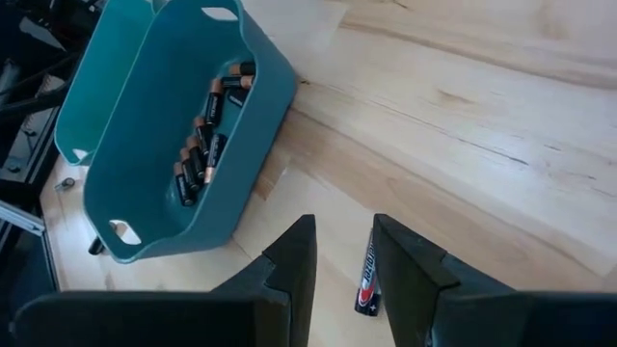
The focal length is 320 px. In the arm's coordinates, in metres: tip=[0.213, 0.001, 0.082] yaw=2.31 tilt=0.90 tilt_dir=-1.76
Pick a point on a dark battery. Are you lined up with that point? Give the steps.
Dark battery: at (367, 279)
Where the gripper would land, going straight down: (425, 249)
Offset right in the image ≈ -0.030 m
Offset up in the image ≈ -0.016 m
Image right, in the arm's axes = (cos(yaw), sin(yaw)) = (cos(2.31), sin(2.31)) = (-0.674, 0.739)
Image up, in the arm's axes = (-sin(yaw), cos(yaw)) = (-0.739, -0.674)
Move = offset right × image right + offset up × image up = -0.030 × (-0.674, 0.739) + (-0.016) × (-0.739, -0.674) = (0.032, -0.011) m
Target = tip + move = (0.213, 0.001) + (0.032, -0.011) = (0.245, -0.010) m
Distance to move = √(0.032² + (-0.011)²) = 0.034 m
Lined up (within 0.02 m)? 0.034 ≥ 0.02, so no
